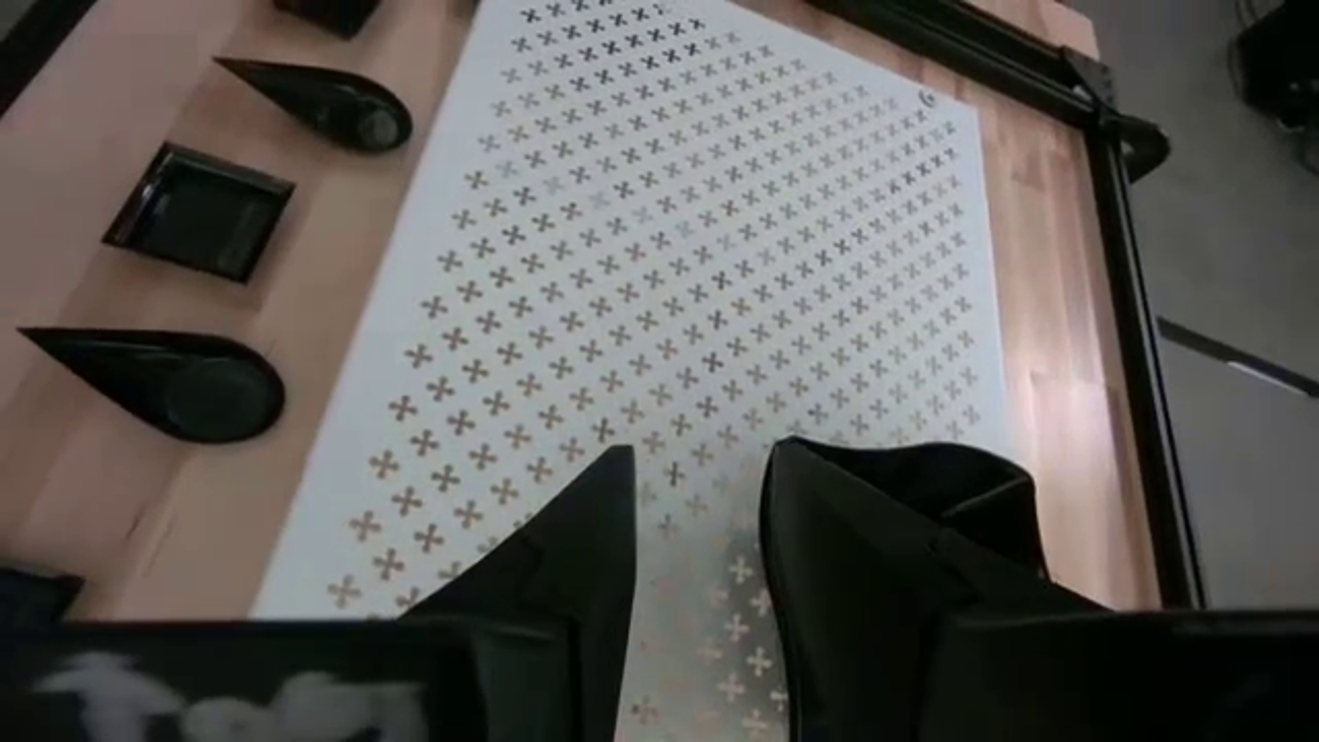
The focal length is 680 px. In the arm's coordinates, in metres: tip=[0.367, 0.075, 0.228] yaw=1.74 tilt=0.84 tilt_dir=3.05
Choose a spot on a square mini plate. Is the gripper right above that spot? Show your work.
Square mini plate: at (198, 215)
Spot straight below the gripper: (606, 565)
Gap right in the picture ≈ -0.181 m
Gap up in the picture ≈ 0.175 m
Picture right, in the arm's axes = (cos(yaw), sin(yaw)) = (cos(1.74), sin(1.74)) = (-0.168, 0.986)
Picture up, in the arm's axes = (-sin(yaw), cos(yaw)) = (-0.986, -0.168)
Move = gap right × picture right + gap up × picture up = -0.181 × (-0.168, 0.986) + 0.175 × (-0.986, -0.168) = (-0.142, -0.208) m
New position = tip + move = (0.367, 0.075) + (-0.142, -0.208) = (0.225, -0.133) m
Length of the move = √((-0.142)² + (-0.208)²) = 0.252 m
Lined up (within 0.02 m)? 0.252 ≥ 0.02, so no
